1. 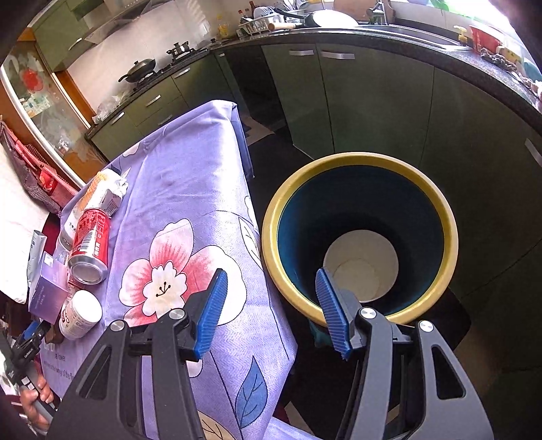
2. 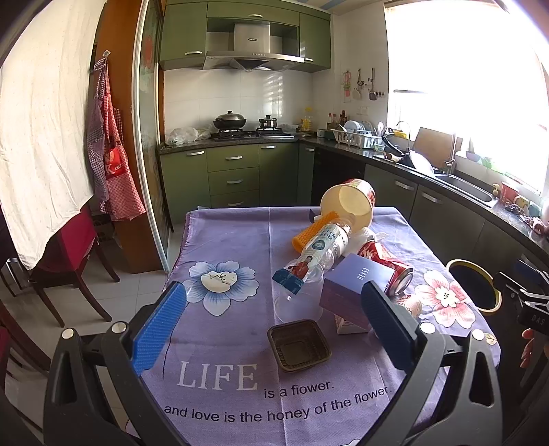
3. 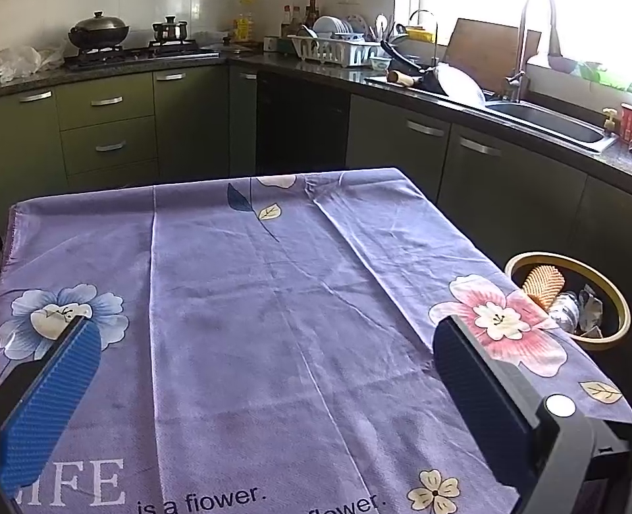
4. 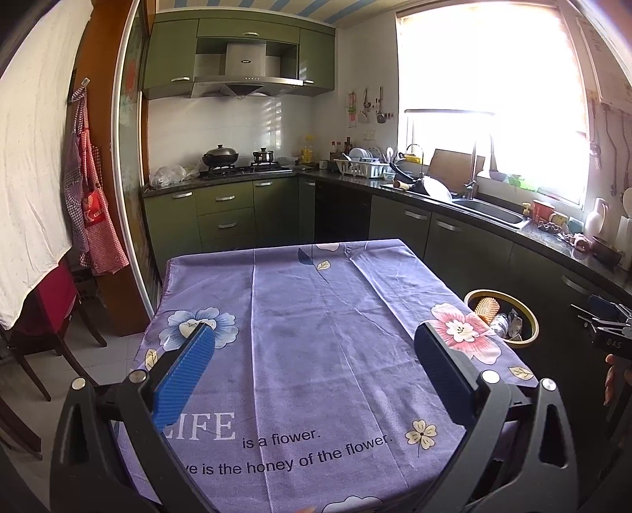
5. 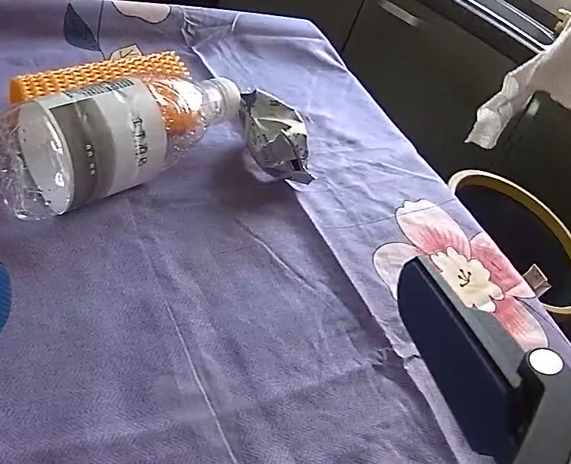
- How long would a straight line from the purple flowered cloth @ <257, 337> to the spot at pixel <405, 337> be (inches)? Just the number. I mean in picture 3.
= 6
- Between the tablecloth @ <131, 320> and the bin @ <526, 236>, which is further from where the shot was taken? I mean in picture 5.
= bin
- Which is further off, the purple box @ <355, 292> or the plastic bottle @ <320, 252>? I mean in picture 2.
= plastic bottle
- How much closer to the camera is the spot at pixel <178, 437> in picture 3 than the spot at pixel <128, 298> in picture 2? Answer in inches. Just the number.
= 34
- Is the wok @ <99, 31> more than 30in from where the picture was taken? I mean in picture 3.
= Yes.
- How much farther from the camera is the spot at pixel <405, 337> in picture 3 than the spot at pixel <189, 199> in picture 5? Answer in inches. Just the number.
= 4
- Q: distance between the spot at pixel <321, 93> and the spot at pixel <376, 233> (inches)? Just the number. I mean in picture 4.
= 73
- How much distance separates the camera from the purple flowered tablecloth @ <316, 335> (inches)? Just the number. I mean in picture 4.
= 15
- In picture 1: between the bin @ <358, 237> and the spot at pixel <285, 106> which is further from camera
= spot at pixel <285, 106>
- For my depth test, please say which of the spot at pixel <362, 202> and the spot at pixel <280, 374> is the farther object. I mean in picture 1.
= spot at pixel <362, 202>
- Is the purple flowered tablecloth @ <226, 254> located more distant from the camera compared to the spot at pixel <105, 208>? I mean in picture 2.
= No.
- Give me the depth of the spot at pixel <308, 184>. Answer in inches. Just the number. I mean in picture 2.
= 76
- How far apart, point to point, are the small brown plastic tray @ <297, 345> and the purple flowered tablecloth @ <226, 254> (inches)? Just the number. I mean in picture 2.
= 10
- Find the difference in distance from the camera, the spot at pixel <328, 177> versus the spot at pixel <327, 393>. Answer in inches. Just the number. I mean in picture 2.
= 57
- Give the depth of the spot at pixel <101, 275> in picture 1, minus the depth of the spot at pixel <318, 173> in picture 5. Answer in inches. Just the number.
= -6
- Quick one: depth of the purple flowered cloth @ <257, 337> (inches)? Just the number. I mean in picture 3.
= 15
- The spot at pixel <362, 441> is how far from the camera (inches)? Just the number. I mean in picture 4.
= 8
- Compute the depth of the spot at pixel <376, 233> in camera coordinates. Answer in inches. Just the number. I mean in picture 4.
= 54
